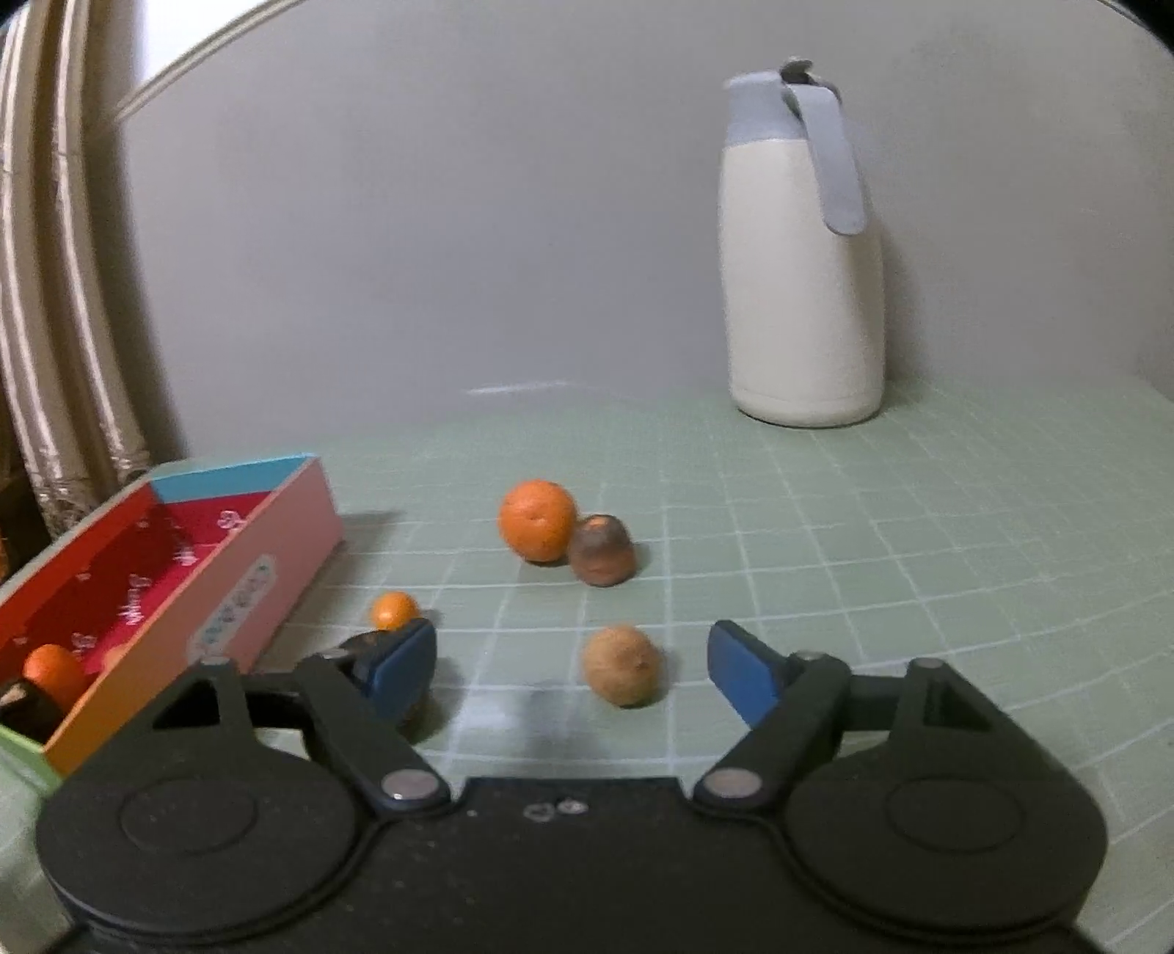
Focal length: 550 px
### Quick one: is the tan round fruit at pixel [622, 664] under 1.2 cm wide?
No.

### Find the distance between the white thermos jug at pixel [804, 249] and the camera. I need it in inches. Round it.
Around 12 in.

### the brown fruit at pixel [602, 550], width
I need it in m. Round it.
Somewhere near 0.03 m.

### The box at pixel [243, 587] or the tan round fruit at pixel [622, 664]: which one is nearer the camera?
The tan round fruit is in front.

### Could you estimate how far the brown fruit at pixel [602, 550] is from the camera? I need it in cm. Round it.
24 cm or so.

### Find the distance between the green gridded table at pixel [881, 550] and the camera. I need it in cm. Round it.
About 24 cm from the camera.

